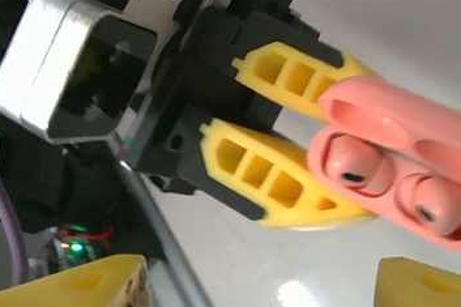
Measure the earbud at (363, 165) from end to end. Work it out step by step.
Physical size ≈ 2.2 cm
Edges: (327, 154), (394, 176)
Size in pixels = √((394 − 327)² + (176 − 154)²) = 71 px
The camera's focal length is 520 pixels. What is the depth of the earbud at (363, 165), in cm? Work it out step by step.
Distance from the camera = focal length × physical size ÷ size in pixels = 520 × 2.2 ÷ 71 = 16.1 cm
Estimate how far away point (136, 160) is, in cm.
19.8
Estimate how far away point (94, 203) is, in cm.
49.4
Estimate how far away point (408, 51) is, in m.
0.41
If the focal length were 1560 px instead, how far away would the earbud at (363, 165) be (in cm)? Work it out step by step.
Distance from the camera = focal length × physical size ÷ size in pixels = 1560 × 2.2 ÷ 71 = 48.3 cm
